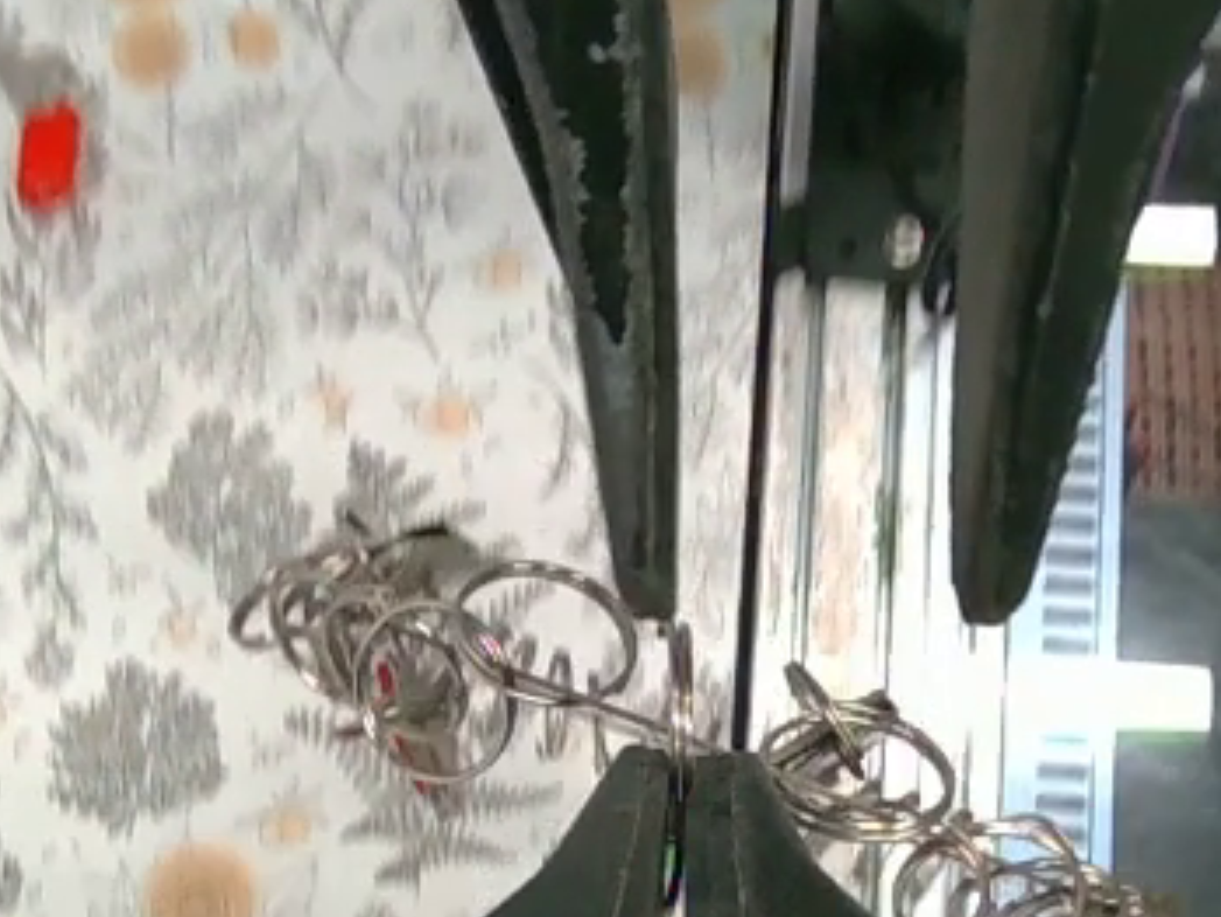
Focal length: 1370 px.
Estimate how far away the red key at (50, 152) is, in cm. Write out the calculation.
True span: about 3.9 cm
Endpoints: (50, 106), (50, 208)
Span in pixels = 208 - 106 = 102 px
Distance from the camera = focal length * true span / span in pixels = 1370 * 3.9 / 102 = 52.4 cm
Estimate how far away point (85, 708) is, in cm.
47.7
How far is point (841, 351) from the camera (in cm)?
50.0
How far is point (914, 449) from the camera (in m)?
0.495
